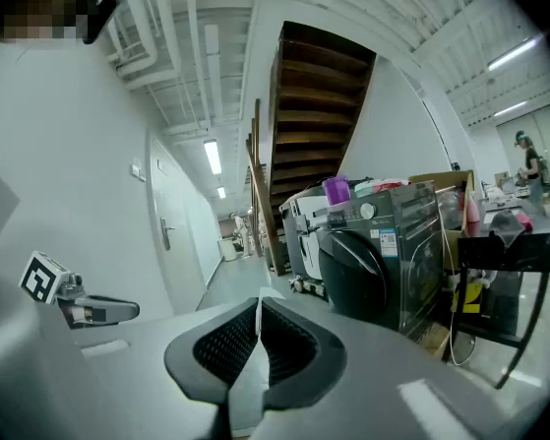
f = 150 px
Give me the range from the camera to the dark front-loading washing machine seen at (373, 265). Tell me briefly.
I'd estimate 0.54 m.
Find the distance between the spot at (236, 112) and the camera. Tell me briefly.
1.90 m from the camera.
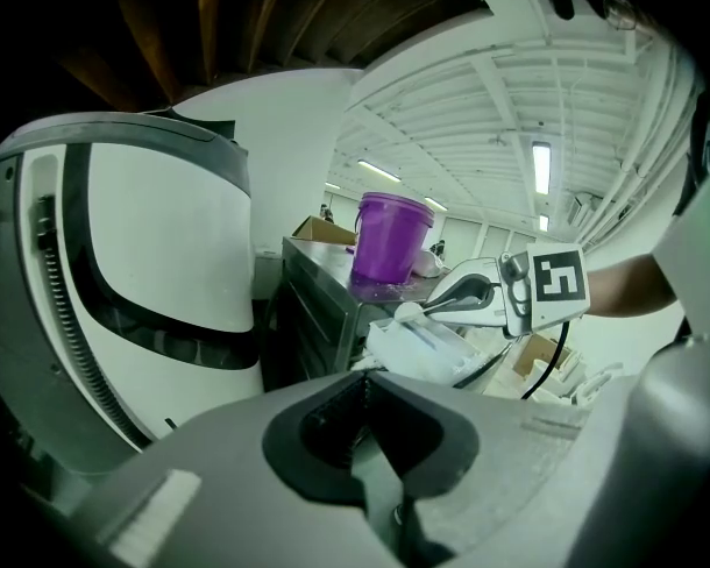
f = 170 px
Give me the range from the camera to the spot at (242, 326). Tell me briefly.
I'd estimate 0.33 m.
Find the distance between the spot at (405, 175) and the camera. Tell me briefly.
3.71 m from the camera.
